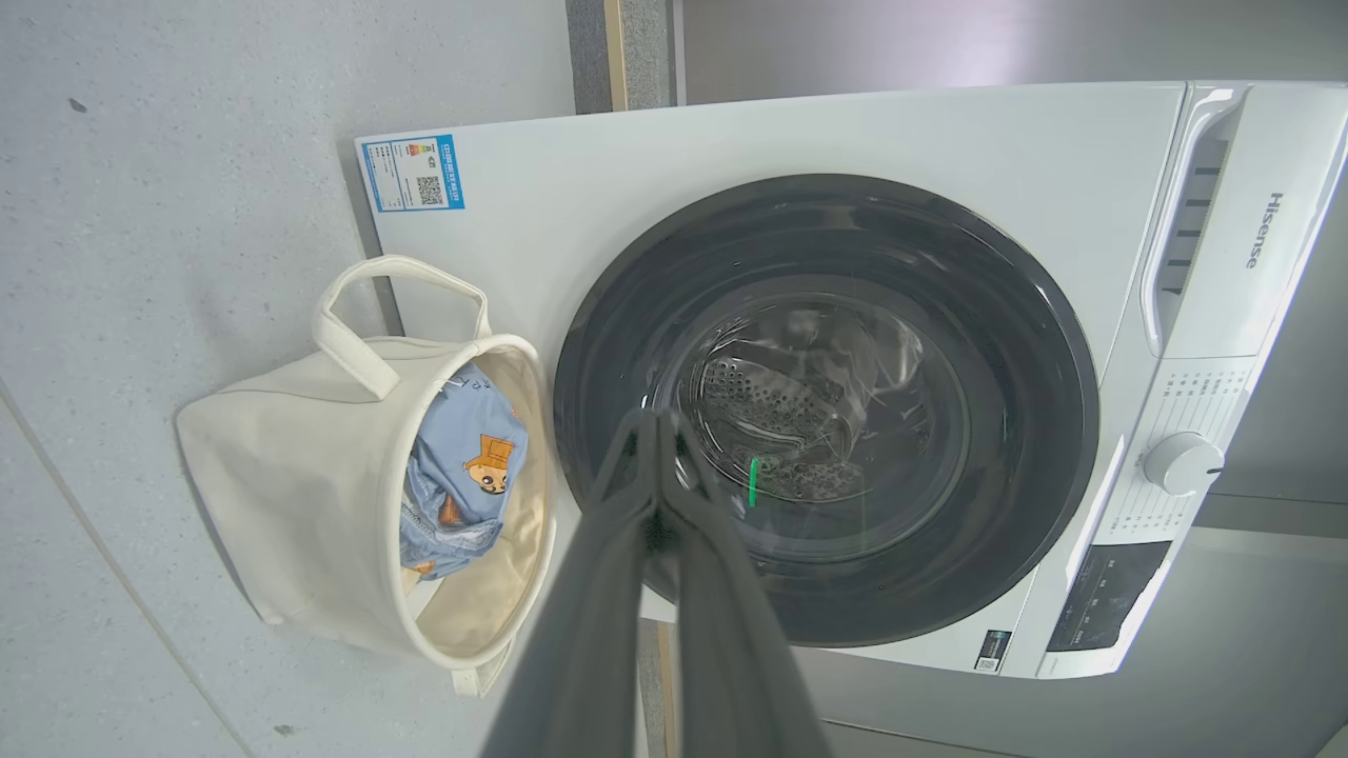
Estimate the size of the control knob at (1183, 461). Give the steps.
Physical size ≈ 5.6 cm
Opposite edges: (1164, 491), (1201, 436)
Size in the image = √((1201 − 1164)² + (491 − 436)²) = 66 px
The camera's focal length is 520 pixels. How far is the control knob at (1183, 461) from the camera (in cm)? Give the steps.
Distance from the camera = focal length × physical size ÷ size in the image = 520 × 5.6 ÷ 66 = 44.1 cm
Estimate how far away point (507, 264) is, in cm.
50.8
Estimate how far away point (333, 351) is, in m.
0.346
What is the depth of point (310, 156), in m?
0.471
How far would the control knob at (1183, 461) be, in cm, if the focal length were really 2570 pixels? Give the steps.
Distance from the camera = focal length × physical size ÷ size in the image = 2570 × 5.6 ÷ 66 = 218.1 cm
